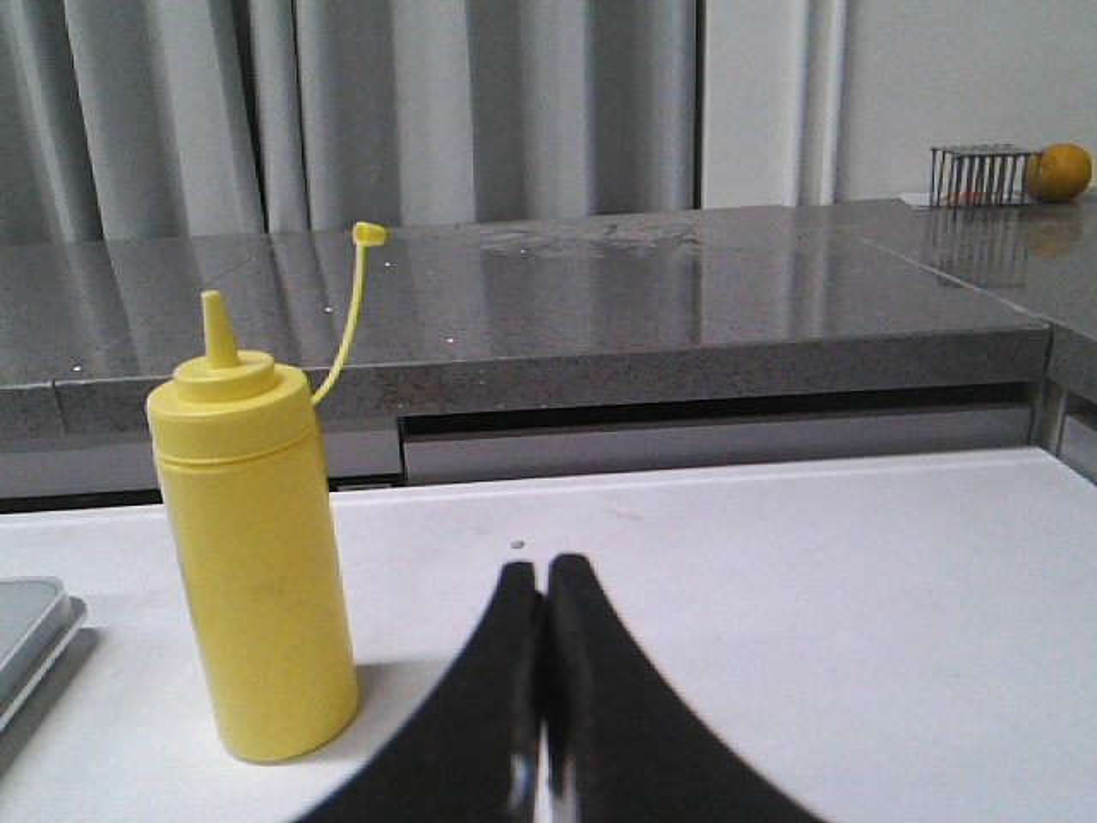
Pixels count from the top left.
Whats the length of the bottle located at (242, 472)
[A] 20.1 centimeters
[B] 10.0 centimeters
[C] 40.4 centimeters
[A]
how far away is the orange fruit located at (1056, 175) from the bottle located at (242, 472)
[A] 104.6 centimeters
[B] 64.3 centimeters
[A]
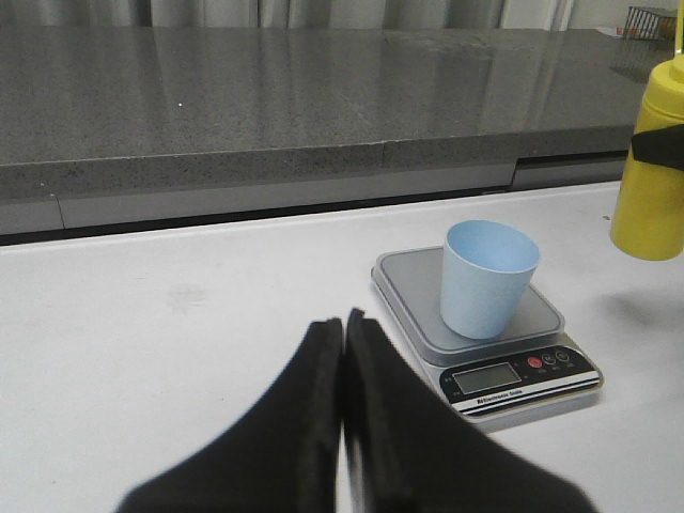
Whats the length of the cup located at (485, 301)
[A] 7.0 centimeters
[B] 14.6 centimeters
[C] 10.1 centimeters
[C]
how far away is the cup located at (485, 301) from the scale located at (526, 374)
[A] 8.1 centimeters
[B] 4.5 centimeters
[A]
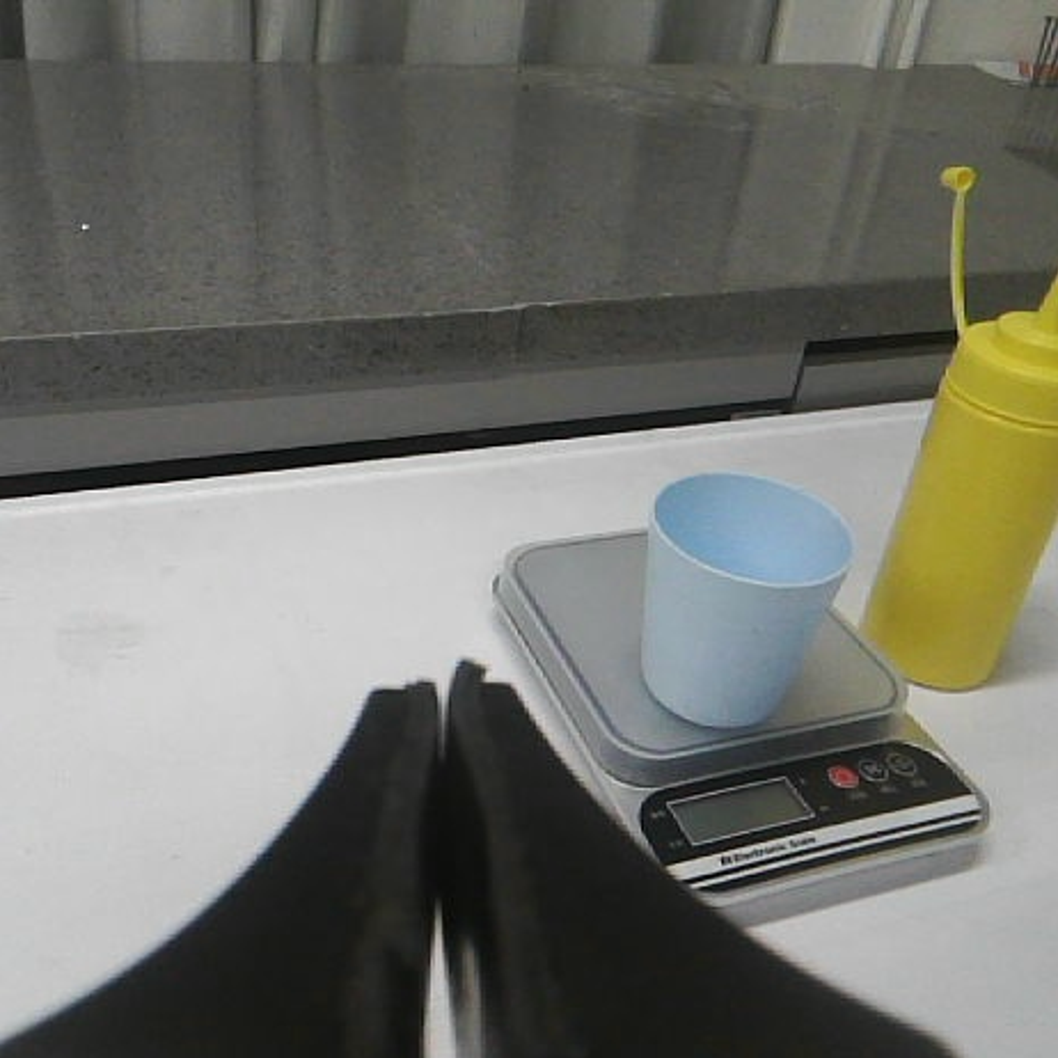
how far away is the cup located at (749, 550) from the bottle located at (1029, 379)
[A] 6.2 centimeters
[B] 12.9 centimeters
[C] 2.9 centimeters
[B]
